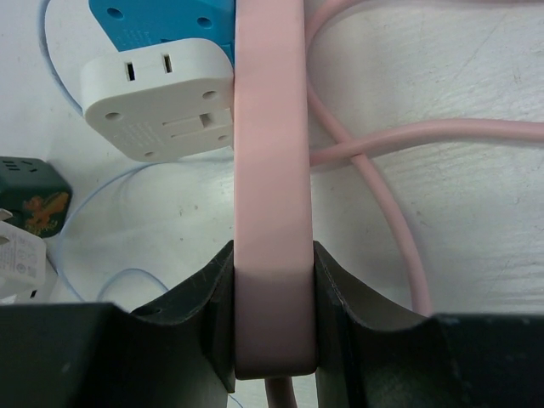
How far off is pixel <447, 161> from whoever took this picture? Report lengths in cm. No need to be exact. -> Pixel <447, 161> sits about 15cm away.
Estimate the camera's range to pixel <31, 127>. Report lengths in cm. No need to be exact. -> 34cm.
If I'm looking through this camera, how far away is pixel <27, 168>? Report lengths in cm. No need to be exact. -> It's roughly 29cm from the lens.
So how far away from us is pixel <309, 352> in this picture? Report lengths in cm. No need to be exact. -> Approximately 10cm.
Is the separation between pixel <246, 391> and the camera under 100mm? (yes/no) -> No
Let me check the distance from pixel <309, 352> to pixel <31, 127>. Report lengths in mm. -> Straight line: 373mm.
